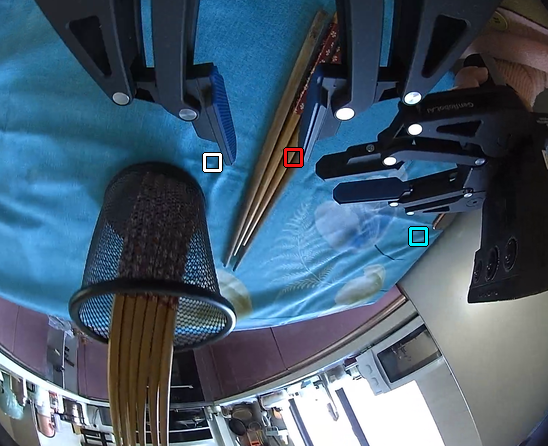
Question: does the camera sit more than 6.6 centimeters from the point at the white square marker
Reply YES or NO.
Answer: YES

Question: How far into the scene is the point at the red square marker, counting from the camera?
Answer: The depth at the point at the red square marker is 16.6 centimeters.

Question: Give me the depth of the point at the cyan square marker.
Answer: The estimated depth of the point at the cyan square marker from the camera is 36.0 centimeters.

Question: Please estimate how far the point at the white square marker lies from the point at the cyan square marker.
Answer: Measured in 3D, the distance from the point at the white square marker to the point at the cyan square marker is 38.0 centimeters.

